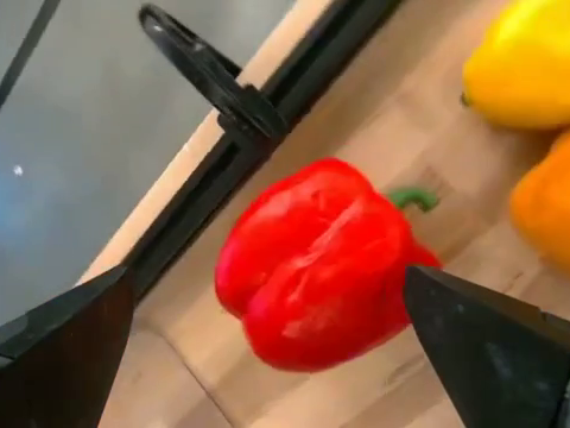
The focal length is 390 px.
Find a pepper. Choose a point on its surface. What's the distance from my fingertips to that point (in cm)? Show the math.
Where the fingertips would meet: pixel (279, 281), depth ≈ 10.9 cm
Pepper: pixel (311, 268), depth ≈ 13.3 cm
Forward = object depth - fingertip depth = 13.3 - 10.9 = 2.4 cm
Right of the fingertips ≈ 1.3 cm
Down from the fingertips ≈ -0.1 cm
Distance = sqrt(forward^2 + right^2 + down^2) = sqrt(2.4^2 + 1.3^2 + (-0.1)^2) = 2.7 cm
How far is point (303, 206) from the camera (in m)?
0.14
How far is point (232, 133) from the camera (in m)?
0.20
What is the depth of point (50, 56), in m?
1.38
